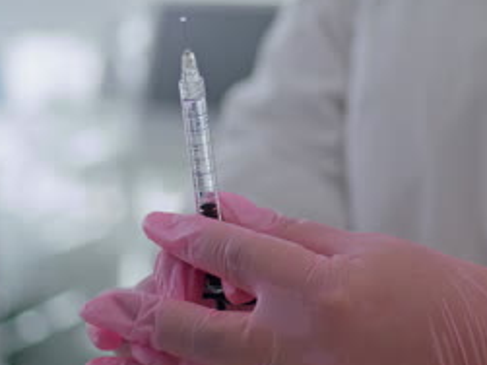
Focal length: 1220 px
The direct distance between the syringe at (200, 156) and the spot at (478, 119) works out to 18.8 centimeters.
The depth offset of the spot at (466, 181) relative to the syringe at (200, 156) is 13.6 centimeters.
Looking through the camera, the spot at (420, 307) is about 46.6 centimeters away.
The depth at the spot at (478, 119) is 62.9 centimeters.
The camera is separated from the spot at (482, 98) by 62.5 centimeters.
The spot at (420, 307) lies at a distance from the spot at (466, 181) of about 17.5 centimeters.
